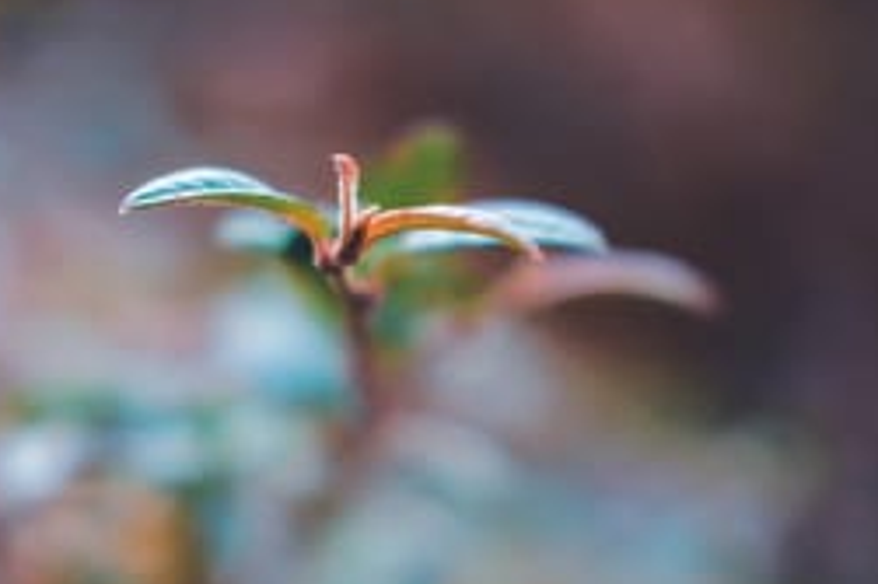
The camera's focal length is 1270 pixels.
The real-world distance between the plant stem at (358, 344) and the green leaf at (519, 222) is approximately 3 centimeters.
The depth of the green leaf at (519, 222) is 10 centimeters.
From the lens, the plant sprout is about 10 centimeters away.
